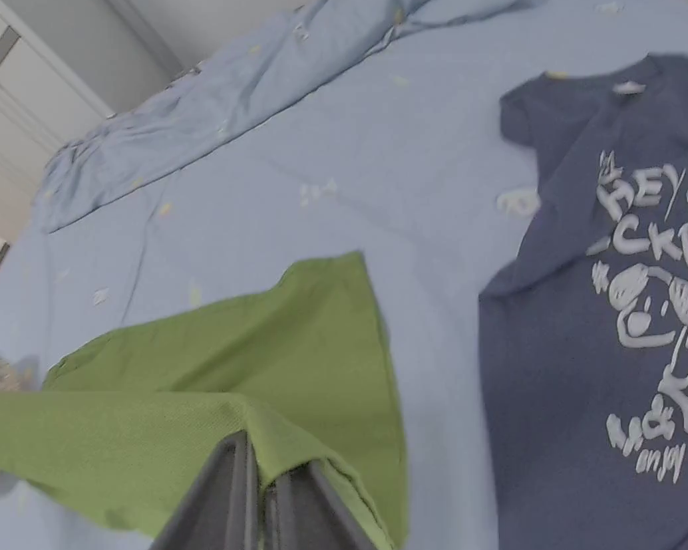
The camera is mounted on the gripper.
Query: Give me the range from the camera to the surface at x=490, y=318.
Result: Roughly 27.0 cm
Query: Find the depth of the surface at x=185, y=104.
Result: Roughly 64.0 cm
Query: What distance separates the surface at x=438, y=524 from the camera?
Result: Roughly 20.9 cm
